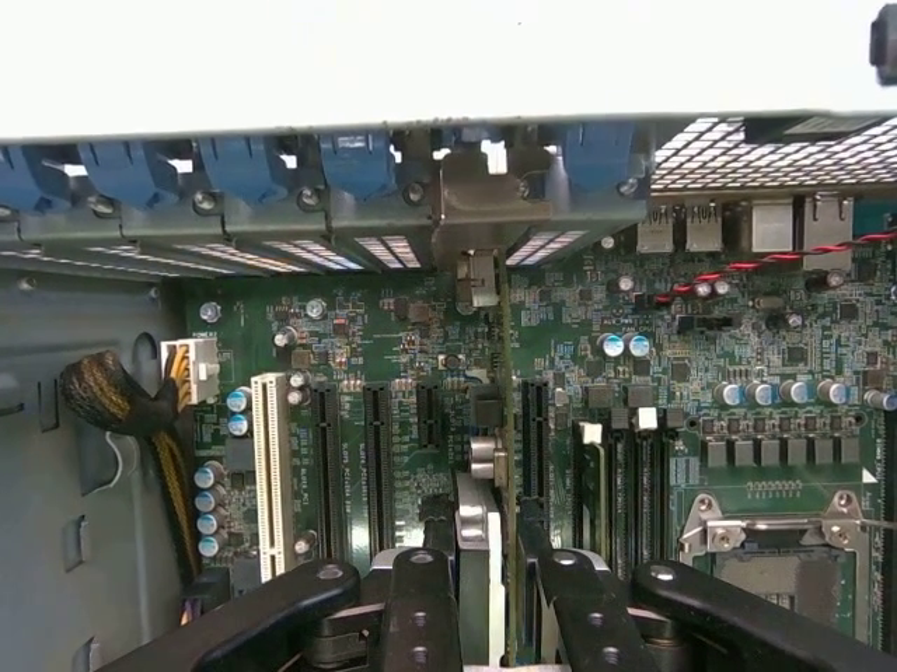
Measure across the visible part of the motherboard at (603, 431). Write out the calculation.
Real size ≈ 27.5 cm
Edges: (195, 411), (886, 446)
Apparent size = √((886 − 195)² + (446 − 411)²) = 692 px
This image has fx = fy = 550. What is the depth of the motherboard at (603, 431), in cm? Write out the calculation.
Distance = focal length × real size ÷ apparent size = 550 × 27.5 ÷ 692 = 21.9 cm
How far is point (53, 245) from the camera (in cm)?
11.3
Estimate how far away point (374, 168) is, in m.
0.094
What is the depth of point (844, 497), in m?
0.218
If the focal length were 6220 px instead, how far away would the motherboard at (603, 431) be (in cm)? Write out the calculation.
Distance = focal length × real size ÷ apparent size = 6220 × 27.5 ÷ 692 = 247.2 cm
